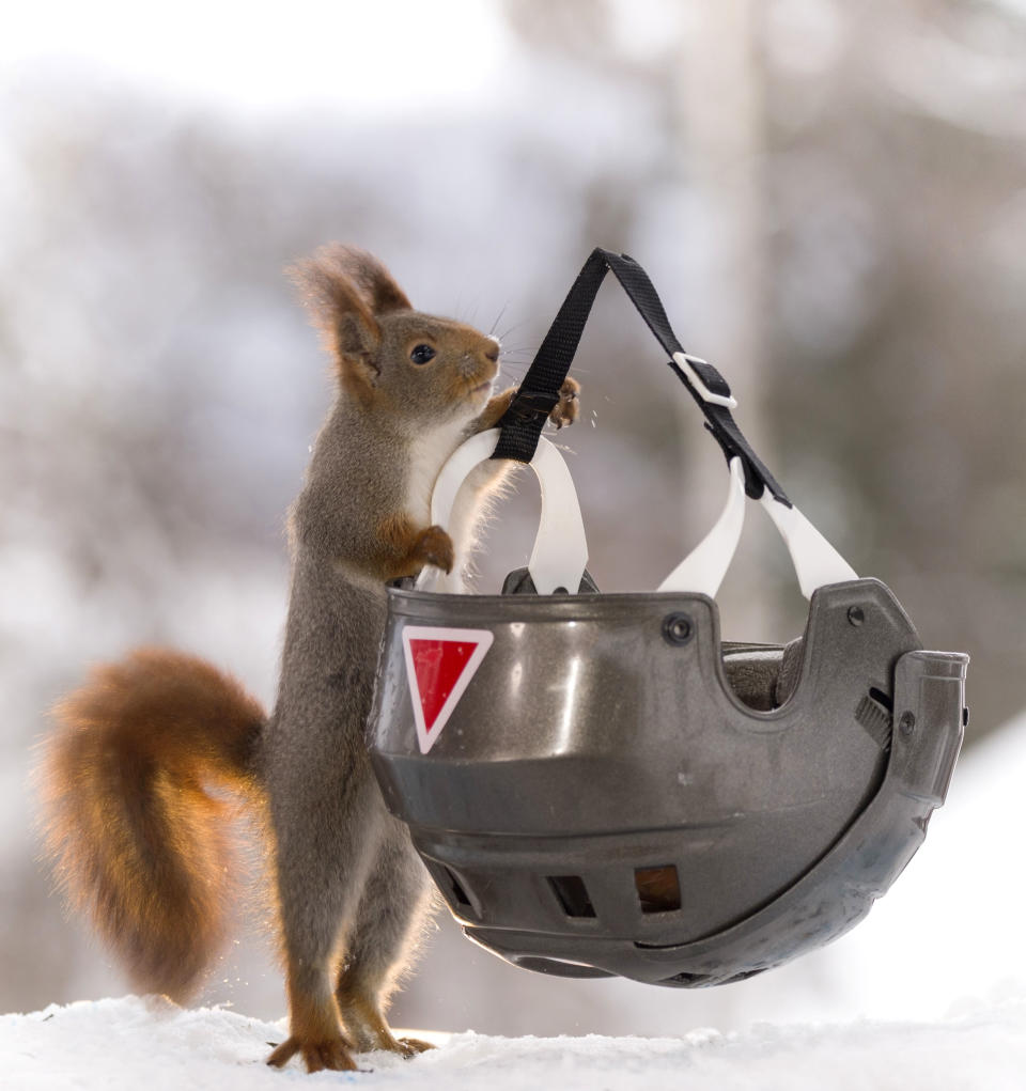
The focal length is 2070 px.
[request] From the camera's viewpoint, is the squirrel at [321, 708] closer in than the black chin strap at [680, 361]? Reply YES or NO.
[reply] NO.
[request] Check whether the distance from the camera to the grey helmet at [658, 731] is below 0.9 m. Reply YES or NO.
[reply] YES.
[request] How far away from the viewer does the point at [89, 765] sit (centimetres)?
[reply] 80.0
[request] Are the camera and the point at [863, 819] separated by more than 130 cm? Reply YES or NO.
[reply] NO.
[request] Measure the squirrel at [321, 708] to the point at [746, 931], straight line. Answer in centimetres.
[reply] 21.7
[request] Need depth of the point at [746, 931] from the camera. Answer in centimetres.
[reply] 61.4
